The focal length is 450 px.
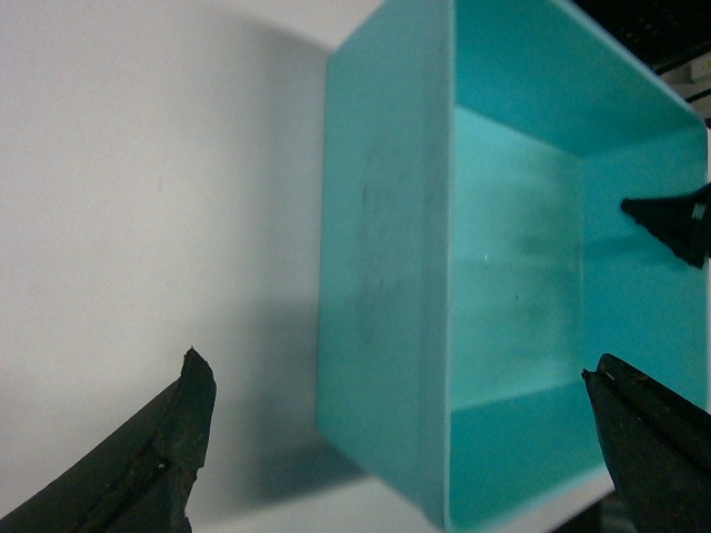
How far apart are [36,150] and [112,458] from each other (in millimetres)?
151

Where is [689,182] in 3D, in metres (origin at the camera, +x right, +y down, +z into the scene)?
(0.255, -0.075, 0.352)

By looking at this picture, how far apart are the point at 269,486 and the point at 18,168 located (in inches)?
6.98

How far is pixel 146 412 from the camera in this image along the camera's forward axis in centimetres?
7.9

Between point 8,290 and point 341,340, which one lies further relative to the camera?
point 341,340

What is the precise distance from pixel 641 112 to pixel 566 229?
0.369 ft

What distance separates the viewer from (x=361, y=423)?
20.4 cm

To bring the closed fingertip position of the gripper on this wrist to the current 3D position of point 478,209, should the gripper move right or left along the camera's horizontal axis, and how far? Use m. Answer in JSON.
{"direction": "right", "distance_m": 0.074}

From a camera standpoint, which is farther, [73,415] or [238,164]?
[238,164]

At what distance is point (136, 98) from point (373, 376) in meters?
0.157

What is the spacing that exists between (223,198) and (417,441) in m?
0.140

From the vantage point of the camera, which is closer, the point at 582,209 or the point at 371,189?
the point at 371,189

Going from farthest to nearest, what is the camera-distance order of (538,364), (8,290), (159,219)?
(538,364) > (159,219) > (8,290)

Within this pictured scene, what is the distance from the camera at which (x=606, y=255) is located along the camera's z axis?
0.403 metres

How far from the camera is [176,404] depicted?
0.080 m

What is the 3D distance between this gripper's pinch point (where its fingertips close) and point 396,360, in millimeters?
85

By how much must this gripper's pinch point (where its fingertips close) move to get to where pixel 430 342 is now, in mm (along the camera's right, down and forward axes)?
(15, 2, 64)

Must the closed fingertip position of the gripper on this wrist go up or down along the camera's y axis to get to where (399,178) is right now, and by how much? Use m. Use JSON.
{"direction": "up", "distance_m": 0.063}

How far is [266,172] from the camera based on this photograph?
227mm

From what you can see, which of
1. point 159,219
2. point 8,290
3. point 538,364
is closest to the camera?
point 8,290

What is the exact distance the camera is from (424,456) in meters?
0.166

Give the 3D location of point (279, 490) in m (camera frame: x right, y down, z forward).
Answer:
(-0.044, 0.109, 0.229)

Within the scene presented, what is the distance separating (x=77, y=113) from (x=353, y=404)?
16.8 cm

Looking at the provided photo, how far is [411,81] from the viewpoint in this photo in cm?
18.0

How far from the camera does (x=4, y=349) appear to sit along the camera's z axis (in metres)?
0.159

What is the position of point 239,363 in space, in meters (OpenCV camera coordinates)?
(-0.061, 0.042, 0.217)

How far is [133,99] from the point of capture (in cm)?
19.0
